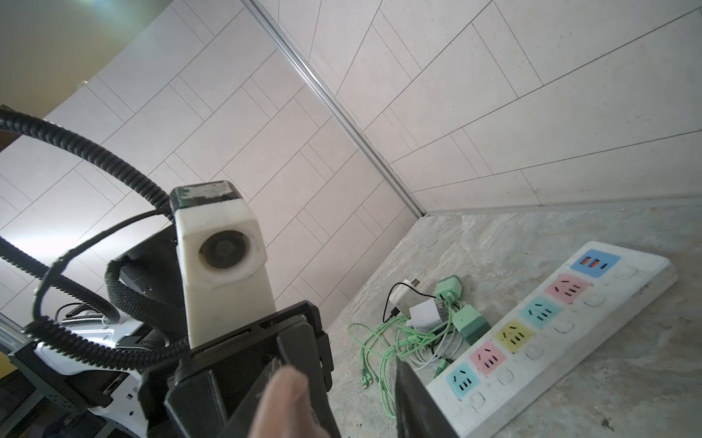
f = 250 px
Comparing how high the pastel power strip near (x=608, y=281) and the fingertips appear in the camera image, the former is higher.
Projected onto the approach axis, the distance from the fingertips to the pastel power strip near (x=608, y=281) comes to 0.161 meters.
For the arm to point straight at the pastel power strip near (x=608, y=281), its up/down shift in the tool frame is 0.080 meters down.
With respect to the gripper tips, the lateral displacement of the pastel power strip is 0.308 meters to the right.
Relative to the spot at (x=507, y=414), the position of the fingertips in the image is higher.
